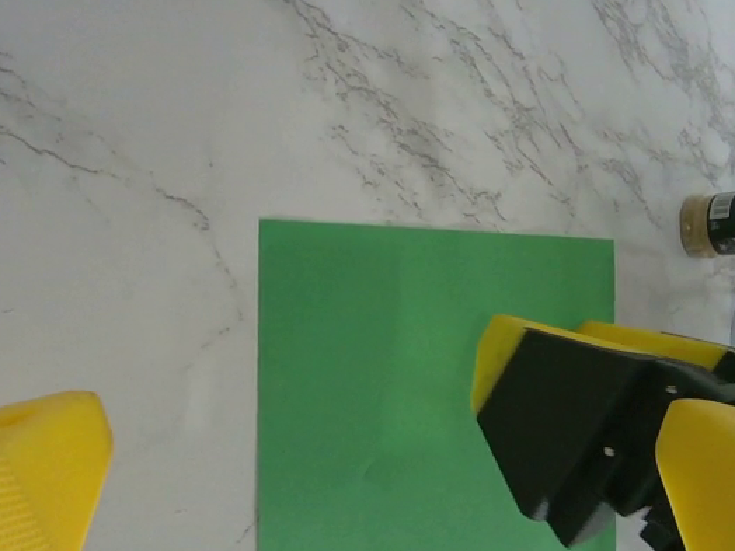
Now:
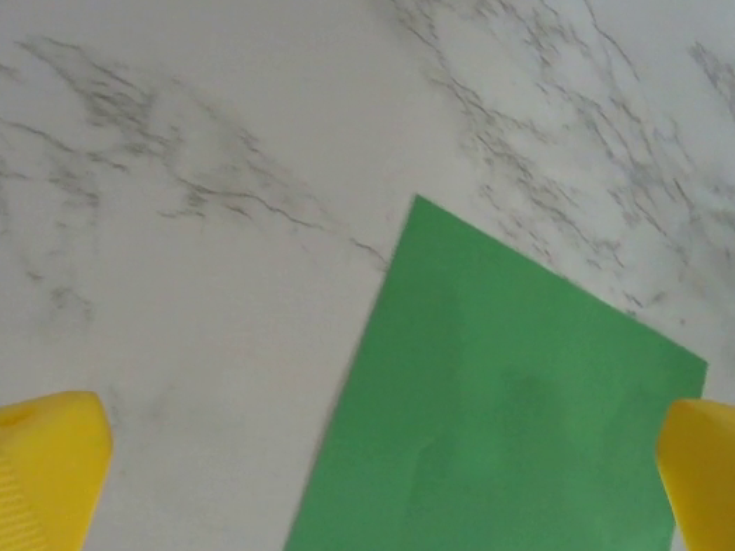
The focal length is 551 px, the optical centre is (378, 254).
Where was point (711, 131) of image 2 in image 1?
[600, 72]
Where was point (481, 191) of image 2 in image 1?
[333, 132]
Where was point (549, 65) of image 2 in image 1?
out of view
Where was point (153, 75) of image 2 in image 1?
out of view
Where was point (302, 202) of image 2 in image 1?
[84, 142]
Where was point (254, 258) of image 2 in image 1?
[13, 215]
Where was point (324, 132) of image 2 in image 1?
[114, 51]
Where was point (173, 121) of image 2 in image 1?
out of view
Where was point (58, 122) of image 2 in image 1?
out of view
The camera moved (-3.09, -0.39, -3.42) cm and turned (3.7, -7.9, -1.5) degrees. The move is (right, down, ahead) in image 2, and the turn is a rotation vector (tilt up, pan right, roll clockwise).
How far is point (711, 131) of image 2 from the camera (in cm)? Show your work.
In image 1: (600, 72)
Lens distortion: small
With the camera's turn undone = (600, 72) rotated by (-3.7, 7.9, 1.5) degrees = (693, 107)
Shift in y = 107 - 131 = -24 px
Pixels from centre = 107 - 254 = -147 px
Depth = (focal length * move down - pixels from centre * move ahead) / shift = (551 * (-0.39) - (-147) * (-3.42)) / (-24) = (-214.89 - 502.74) / (-24) = -717.63 / (-24) = 29.9 cm
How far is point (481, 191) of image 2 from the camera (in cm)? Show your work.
In image 1: (333, 132)
Lens distortion: small
With the camera's turn undone = (333, 132) rotated by (-3.7, 7.9, 1.5) degrees = (412, 169)
Shift in x = 412 - 481 = -69 px
Pixels from centre = 412 - 378 = 34 px
Depth = (focal length * move right - pixels from centre * move ahead) / shift = (551 * (-3.09) - 34 * (-3.42)) / (-69) = (-1702.59 - (-116.28)) / (-69) = -1586.31 / (-69) = 23.0 cm
